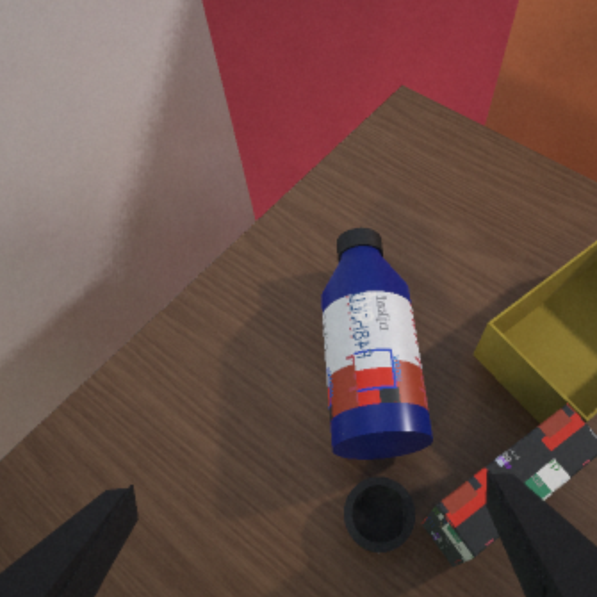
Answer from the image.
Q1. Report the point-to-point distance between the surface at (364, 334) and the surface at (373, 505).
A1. 10cm

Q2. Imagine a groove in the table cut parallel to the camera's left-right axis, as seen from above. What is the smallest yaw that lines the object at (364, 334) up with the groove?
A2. 88°

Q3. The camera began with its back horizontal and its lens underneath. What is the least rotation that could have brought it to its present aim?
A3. 31°

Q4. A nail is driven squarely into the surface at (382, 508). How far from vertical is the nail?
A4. 0°

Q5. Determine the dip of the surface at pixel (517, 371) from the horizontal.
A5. 90°

